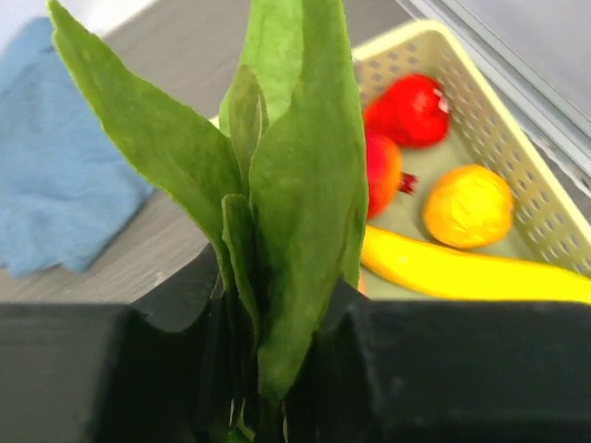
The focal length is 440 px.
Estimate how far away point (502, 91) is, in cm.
37.0
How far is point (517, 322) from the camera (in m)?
0.034
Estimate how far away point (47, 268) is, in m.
0.410
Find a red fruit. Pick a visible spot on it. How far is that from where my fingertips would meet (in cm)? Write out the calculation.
Where the fingertips would meet: pixel (257, 234), depth ≈ 14.9 cm
Red fruit: pixel (411, 114), depth ≈ 32.4 cm
Forward = object depth − fingertip depth = 32.4 − 14.9 = 17.5 cm
Right of the fingertips ≈ 11.2 cm
Down from the fingertips ≈ -6.7 cm
Distance = √(forward² + right² + down²) = √(17.5² + 11.2² + (-6.7)²) = 21.8 cm
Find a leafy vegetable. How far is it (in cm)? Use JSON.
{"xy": [271, 9], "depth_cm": 11.8}
